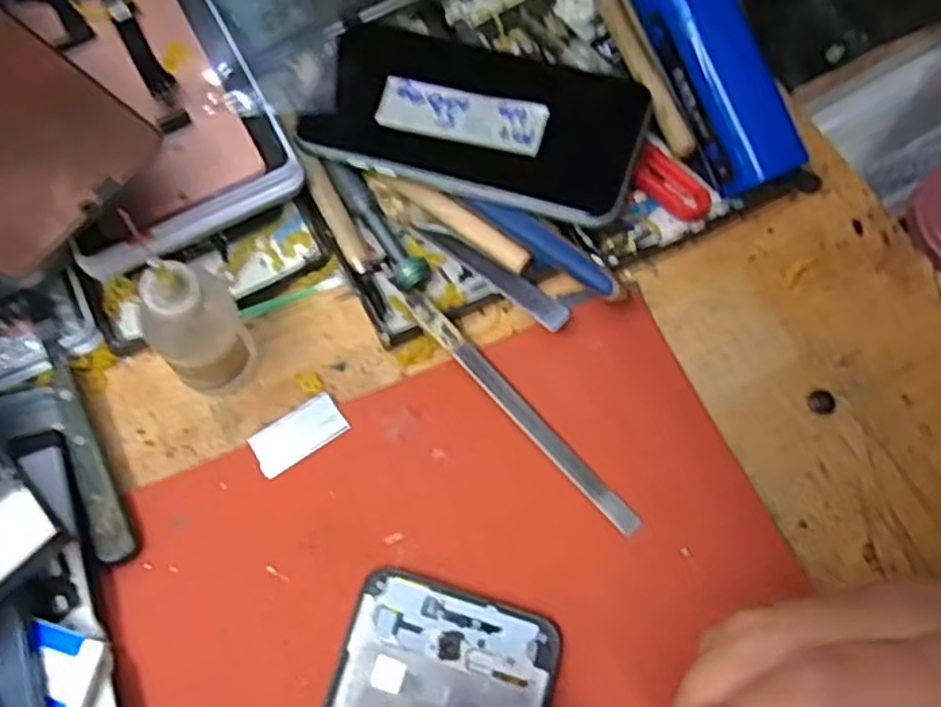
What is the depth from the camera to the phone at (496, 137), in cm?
35.9
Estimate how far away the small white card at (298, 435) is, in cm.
33.6
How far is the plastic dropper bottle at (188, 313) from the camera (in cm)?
29.5
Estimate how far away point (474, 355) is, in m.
0.339
